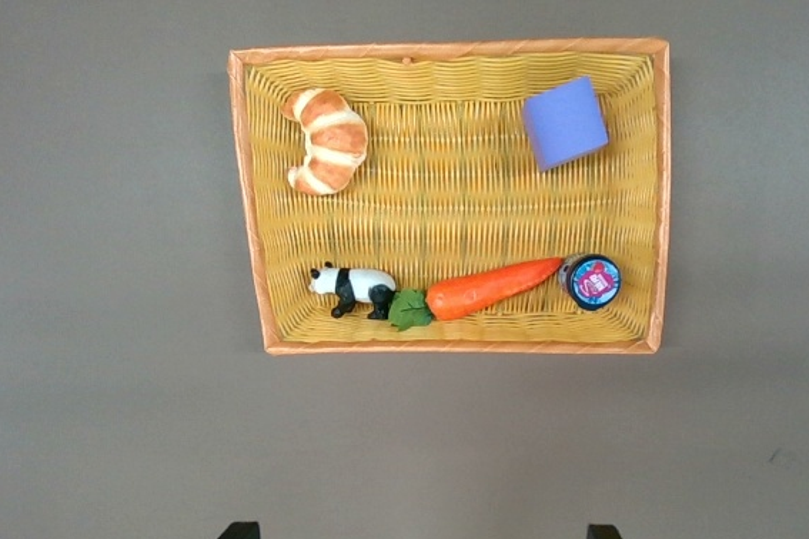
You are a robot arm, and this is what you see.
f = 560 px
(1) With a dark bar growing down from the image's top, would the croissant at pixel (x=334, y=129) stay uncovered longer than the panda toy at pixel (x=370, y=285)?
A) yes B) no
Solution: B
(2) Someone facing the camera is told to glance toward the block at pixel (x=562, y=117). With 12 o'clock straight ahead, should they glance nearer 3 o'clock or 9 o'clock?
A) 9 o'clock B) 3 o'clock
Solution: A
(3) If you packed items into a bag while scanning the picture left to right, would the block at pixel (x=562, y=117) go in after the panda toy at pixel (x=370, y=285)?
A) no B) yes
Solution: B
